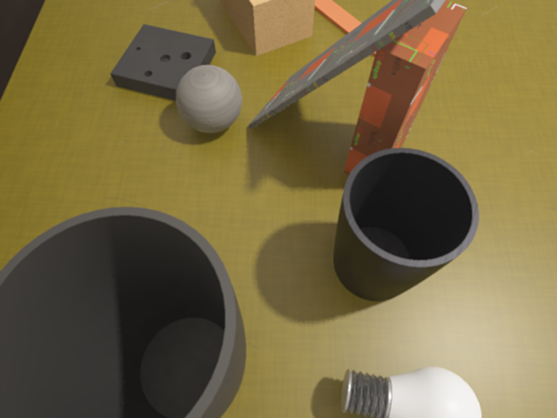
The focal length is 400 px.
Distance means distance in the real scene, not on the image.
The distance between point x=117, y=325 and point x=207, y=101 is 0.18 meters.
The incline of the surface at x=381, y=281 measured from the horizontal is 87°.
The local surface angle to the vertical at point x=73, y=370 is 4°.
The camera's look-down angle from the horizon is 63°.
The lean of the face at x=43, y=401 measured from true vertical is 1°.
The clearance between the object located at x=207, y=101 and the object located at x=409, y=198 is 0.13 meters.
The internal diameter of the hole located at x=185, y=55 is 0.01 meters.
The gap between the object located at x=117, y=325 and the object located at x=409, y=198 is 0.07 meters.
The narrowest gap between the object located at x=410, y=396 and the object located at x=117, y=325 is 0.06 meters.
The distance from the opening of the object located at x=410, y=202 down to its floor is 0.10 meters.
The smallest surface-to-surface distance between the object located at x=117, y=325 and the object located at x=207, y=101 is 0.14 meters.
